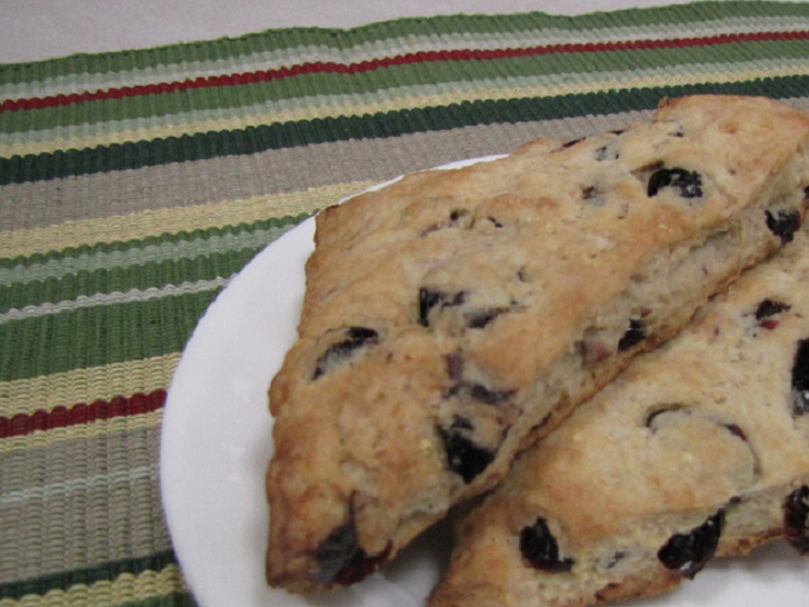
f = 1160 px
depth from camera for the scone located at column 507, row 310 20.7 centimetres
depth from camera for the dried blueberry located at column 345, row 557 19.4 centimetres
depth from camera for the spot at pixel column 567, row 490 20.9 centimetres
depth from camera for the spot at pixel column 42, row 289 28.9 centimetres
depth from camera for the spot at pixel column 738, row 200 22.9 centimetres
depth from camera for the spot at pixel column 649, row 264 22.1 centimetres
